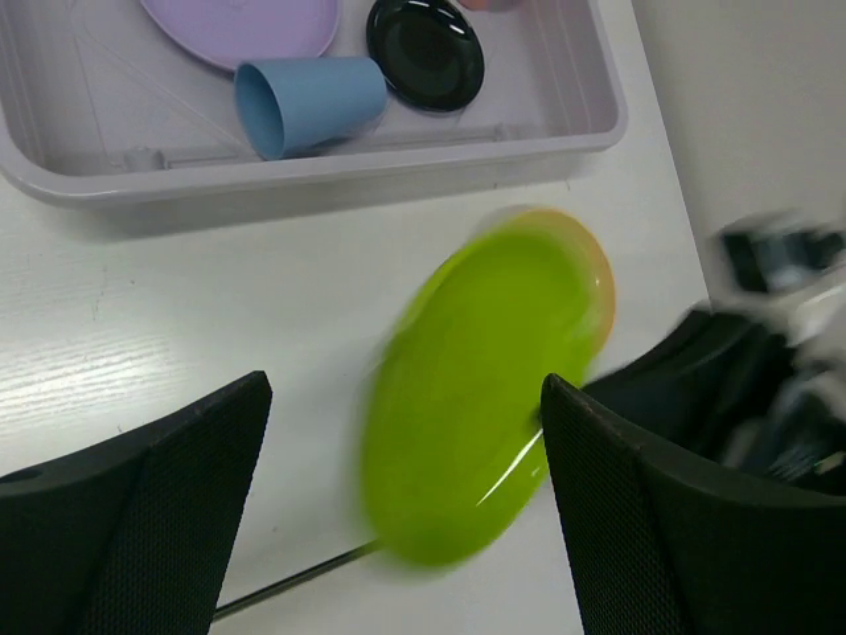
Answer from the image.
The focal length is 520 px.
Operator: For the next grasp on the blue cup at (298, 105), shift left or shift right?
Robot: left
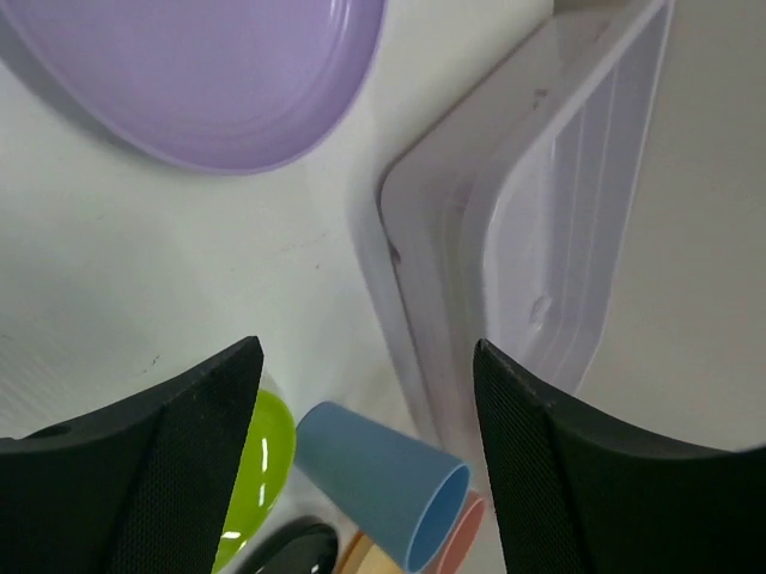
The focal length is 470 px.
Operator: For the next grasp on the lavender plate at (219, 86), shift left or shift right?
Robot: left
